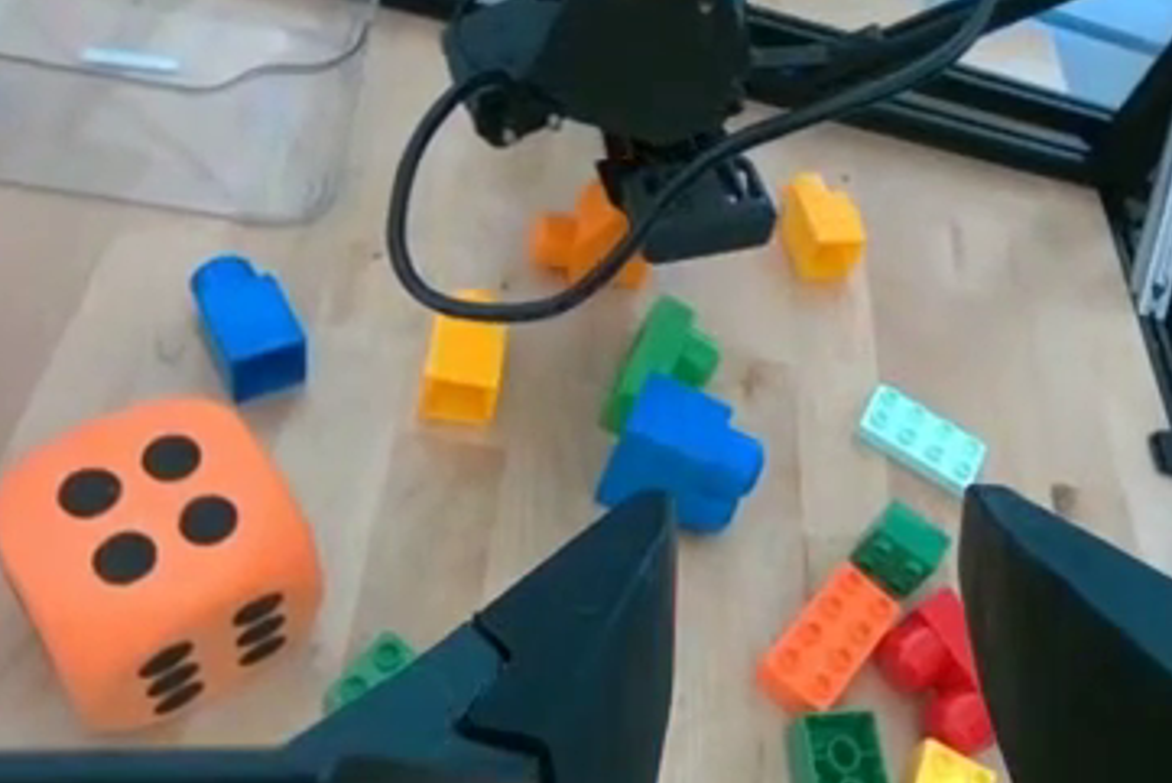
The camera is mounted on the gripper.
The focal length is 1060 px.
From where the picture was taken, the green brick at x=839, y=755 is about four hundred thirteen millimetres away.
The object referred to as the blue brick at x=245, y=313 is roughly sixty-one millimetres long.
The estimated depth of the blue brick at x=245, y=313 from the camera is four hundred thirty millimetres.
